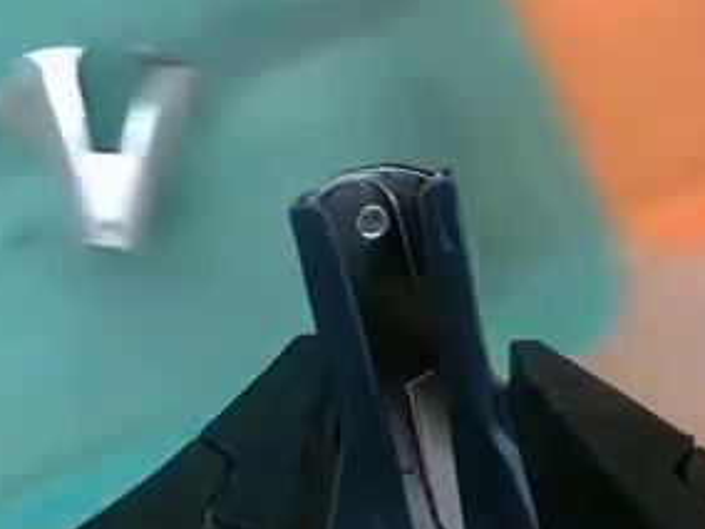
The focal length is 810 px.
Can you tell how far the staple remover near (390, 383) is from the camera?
The staple remover near (390, 383) sits about 9.3 centimeters away.
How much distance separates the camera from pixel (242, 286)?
Looks like 23.0 centimeters.
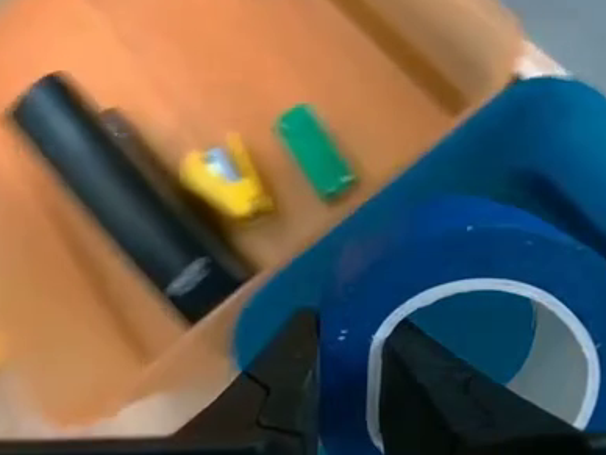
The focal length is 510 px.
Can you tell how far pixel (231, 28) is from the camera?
Pixel (231, 28) sits about 24.1 centimeters away.
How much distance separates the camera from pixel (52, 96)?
Looks like 18.5 centimeters.
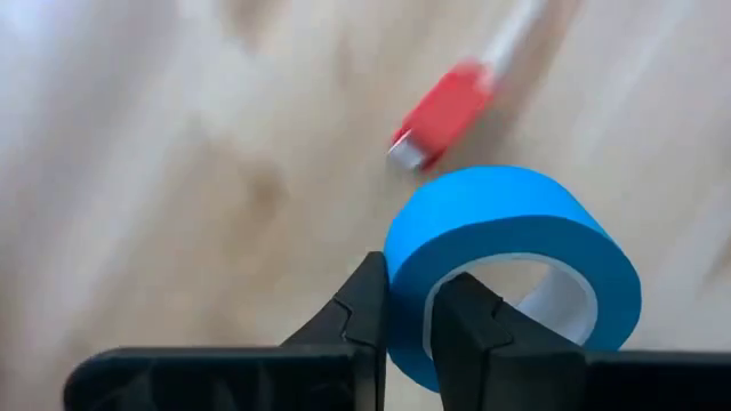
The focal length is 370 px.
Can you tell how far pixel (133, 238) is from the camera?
Pixel (133, 238) sits about 14.1 centimeters away.
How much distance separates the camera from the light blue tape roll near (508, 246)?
Looks like 7.4 centimeters.
